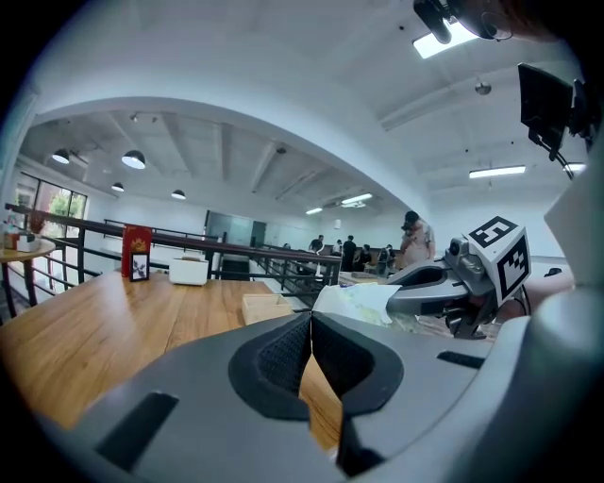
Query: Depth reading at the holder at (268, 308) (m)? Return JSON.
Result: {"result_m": 0.46}
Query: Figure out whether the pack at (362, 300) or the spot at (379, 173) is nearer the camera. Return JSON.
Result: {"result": "pack at (362, 300)"}
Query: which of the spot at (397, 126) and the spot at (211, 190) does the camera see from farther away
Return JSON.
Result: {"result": "spot at (211, 190)"}
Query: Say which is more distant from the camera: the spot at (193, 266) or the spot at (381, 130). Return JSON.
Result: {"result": "spot at (381, 130)"}
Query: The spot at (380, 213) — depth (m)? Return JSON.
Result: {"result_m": 4.79}
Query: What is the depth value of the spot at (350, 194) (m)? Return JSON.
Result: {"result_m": 4.75}
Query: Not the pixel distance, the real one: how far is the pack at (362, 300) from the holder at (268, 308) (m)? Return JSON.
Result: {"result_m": 0.40}
